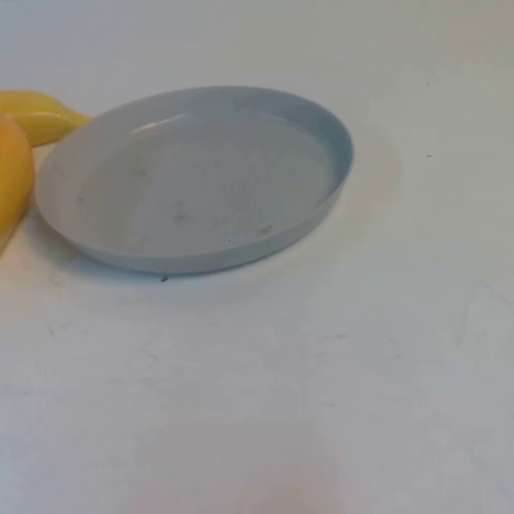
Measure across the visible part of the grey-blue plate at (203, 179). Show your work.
Real span ≈ 19.0 cm
Edge pixels: (38, 204), (351, 156)
Span in pixels = √((351 − 38)² + (204 − 156)²) = 317 px
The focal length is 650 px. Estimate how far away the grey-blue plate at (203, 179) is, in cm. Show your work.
Distance from the camera = focal length × real span / span in pixels = 650 × 19.0 / 317 = 39.0 cm
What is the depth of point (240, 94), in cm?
47.5
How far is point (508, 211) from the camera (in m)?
0.39
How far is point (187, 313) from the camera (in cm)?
33.2
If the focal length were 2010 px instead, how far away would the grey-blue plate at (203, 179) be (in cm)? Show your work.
Distance from the camera = focal length × real span / span in pixels = 2010 × 19.0 / 317 = 120.5 cm
